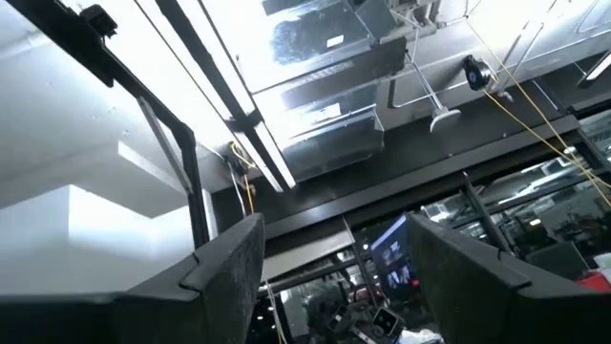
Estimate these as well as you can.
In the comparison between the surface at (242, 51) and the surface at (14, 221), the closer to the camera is the surface at (242, 51).
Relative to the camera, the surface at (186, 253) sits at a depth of 3.13 m.
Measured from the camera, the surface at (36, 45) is 1.65 m away.
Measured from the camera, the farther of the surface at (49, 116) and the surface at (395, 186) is the surface at (395, 186).
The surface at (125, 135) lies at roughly 2.40 m from the camera.
